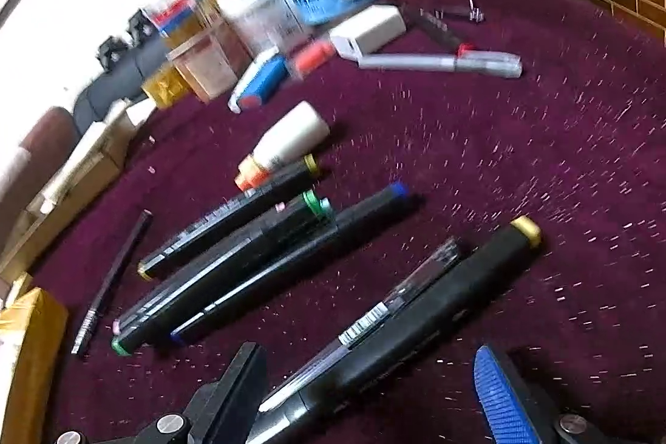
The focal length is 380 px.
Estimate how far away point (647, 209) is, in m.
0.132
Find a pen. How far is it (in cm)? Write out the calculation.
Location: (494, 263)
Opposite edges: (379, 328), (404, 361)
Span in pixels = sqrt((404 - 379)^2 + (361 - 328)^2) = 41 px
Real span ≈ 1.5 cm
Distance = focal length * real span / span in pixels = 380 * 1.5 / 41 = 13.9 cm
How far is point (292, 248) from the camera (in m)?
0.179
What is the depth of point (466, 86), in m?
0.227
